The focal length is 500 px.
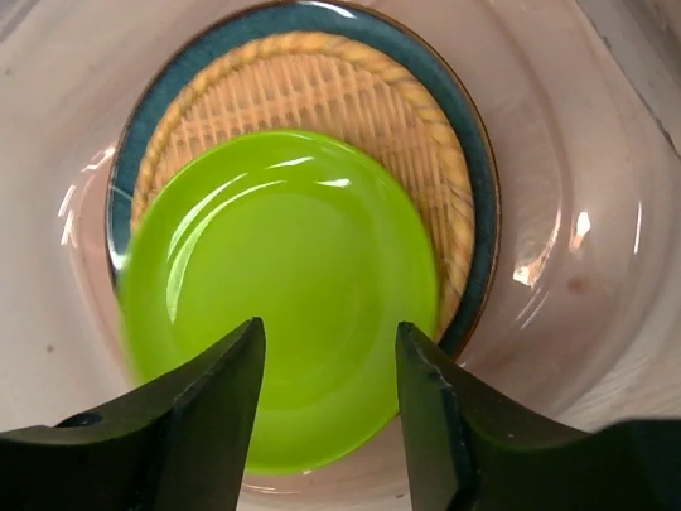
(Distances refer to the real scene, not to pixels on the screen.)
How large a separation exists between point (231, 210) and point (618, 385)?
195mm

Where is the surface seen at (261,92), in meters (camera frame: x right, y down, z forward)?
(-0.037, -0.076, 0.235)

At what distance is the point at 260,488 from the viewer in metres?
0.286

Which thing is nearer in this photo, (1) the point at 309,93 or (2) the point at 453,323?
(2) the point at 453,323

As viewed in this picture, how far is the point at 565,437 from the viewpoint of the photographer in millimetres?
67

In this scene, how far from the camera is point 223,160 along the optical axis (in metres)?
0.231

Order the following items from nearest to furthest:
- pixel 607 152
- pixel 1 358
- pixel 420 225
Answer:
1. pixel 420 225
2. pixel 607 152
3. pixel 1 358

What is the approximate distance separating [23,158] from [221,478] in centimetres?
35.0

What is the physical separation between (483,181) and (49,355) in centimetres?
32.3

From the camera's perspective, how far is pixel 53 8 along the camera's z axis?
1.155 feet

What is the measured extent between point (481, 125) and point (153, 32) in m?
0.227

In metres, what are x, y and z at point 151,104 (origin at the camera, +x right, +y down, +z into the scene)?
(-0.099, -0.079, 0.263)

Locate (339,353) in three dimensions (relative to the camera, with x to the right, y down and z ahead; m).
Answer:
(0.000, 0.043, 0.216)

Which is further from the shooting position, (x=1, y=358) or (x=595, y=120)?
(x=1, y=358)

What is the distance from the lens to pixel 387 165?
210mm

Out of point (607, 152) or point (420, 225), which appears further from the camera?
point (607, 152)

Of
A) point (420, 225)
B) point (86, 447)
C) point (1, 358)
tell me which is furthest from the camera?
point (1, 358)

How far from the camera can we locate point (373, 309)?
0.210m

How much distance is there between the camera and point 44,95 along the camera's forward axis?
355 mm

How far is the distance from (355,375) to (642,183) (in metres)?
0.151

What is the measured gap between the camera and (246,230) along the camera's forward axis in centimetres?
23.5

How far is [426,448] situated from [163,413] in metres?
0.053

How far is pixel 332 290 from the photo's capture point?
21.9 centimetres
